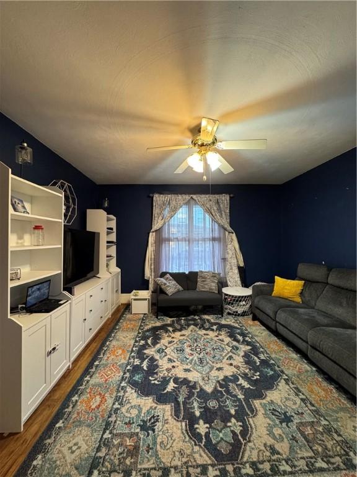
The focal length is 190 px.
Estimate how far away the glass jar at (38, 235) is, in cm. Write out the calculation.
Opposite edges: (38, 224), (38, 245)
Actual span ≈ 23.2 cm
Apparent span = 245 - 224 = 21 px
Depth = focal length * actual span / apparent span = 190 * 23.2 / 21 = 209.9 cm
